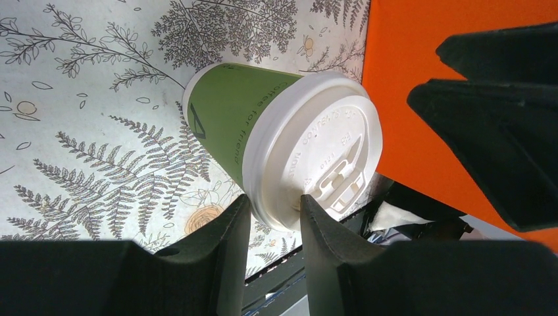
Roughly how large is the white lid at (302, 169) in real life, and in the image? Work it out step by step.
Actual size ~ 8.0 cm
Endpoints: (271, 225), (353, 81)
Size in pixels = sqrt((353 - 271)**2 + (225 - 81)**2) = 166 px
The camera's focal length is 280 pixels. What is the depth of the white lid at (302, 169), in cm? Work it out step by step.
Depth = focal length * actual size / size in pixels = 280 * 8.0 / 166 = 13.5 cm
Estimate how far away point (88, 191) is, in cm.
18.6
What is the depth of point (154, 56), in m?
0.179
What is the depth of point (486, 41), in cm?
14.6
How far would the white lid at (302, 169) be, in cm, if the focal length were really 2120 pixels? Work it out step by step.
Depth = focal length * actual size / size in pixels = 2120 * 8.0 / 166 = 102.2 cm
